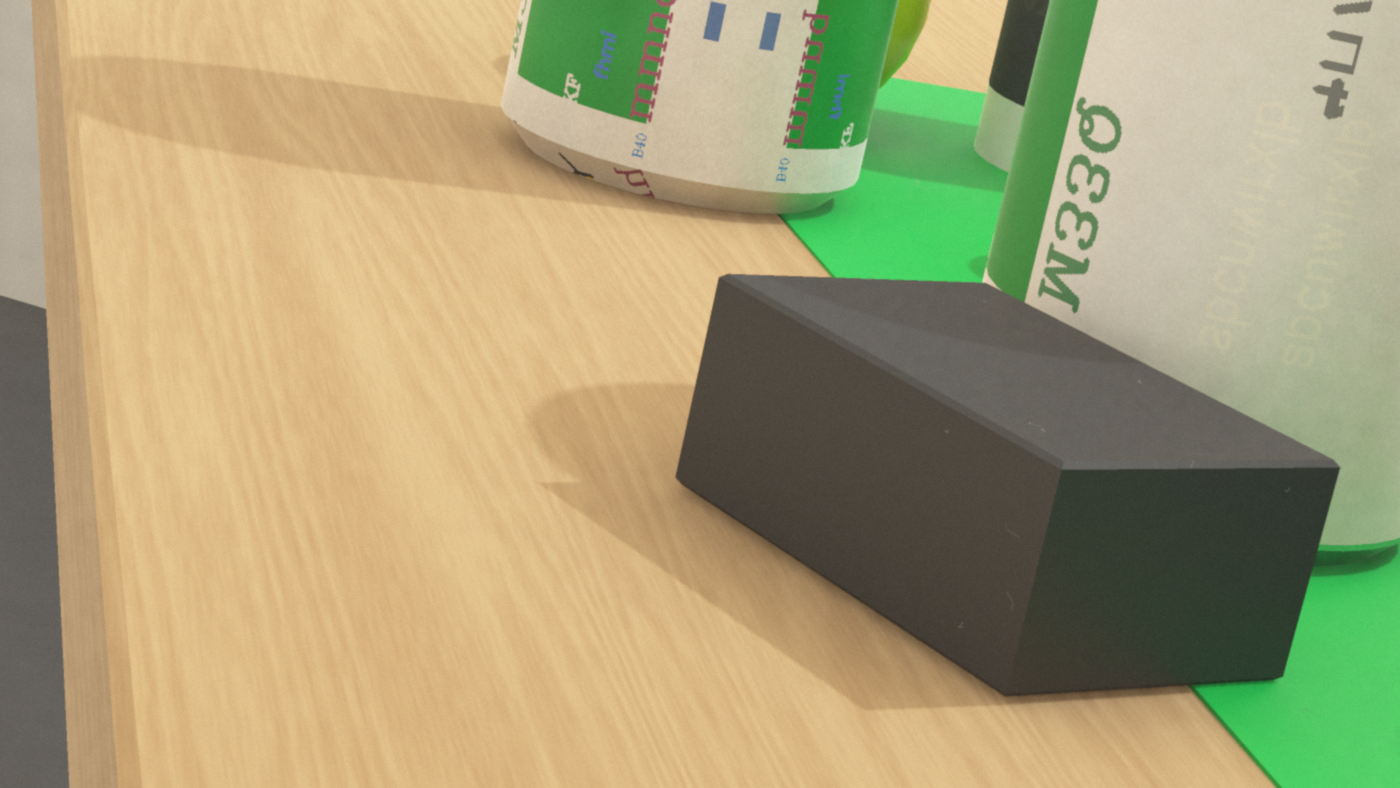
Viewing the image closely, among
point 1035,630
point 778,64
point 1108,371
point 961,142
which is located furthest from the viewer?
point 961,142

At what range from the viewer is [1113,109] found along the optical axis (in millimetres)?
487

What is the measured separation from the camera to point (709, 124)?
2.088 ft

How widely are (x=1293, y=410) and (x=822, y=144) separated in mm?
180

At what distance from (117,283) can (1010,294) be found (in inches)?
5.36

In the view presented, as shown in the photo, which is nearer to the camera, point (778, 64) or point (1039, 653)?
point (1039, 653)

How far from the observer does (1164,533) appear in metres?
0.42

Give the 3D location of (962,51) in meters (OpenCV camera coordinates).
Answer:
(0.070, -0.091, 0.894)

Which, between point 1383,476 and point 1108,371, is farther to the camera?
point 1383,476

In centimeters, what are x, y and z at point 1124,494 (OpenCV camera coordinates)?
(5.3, 1.2, 41.8)

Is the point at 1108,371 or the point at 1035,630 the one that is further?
the point at 1108,371

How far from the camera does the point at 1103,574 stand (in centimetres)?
42.1

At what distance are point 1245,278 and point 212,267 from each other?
0.17 metres

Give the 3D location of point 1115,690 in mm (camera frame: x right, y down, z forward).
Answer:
(53, 38, 433)

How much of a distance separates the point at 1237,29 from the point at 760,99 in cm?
17.5

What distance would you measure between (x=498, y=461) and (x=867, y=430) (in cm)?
5.9

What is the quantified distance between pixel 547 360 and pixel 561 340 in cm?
1.3

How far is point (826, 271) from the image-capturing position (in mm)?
621

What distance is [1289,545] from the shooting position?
0.44 meters

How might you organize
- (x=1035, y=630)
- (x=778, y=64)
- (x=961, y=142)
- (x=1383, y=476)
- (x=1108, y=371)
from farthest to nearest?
(x=961, y=142), (x=778, y=64), (x=1383, y=476), (x=1108, y=371), (x=1035, y=630)

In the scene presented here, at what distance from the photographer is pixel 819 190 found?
25.70 inches

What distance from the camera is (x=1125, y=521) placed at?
420 millimetres

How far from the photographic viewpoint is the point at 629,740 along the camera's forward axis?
382mm
